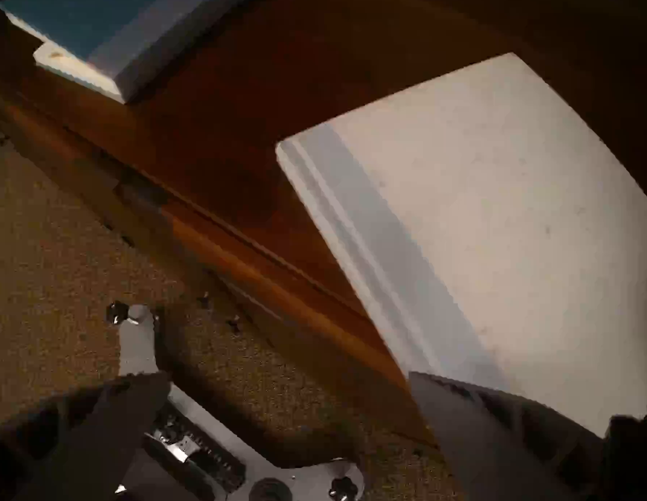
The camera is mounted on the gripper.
In camera coordinates, the point at (33,259) has a depth of 106.1 centimeters.
In camera coordinates, the point at (178,115) has a depth of 26.4 centimeters.
In camera coordinates, the point at (569,133) has a depth of 22.6 centimeters.
In camera coordinates, the point at (62,367) has a depth of 91.3 centimeters.
In camera coordinates, the point at (48,211) has a depth of 113.9 centimeters.
In camera coordinates, the point at (3,197) has a depth of 117.5 centimeters.
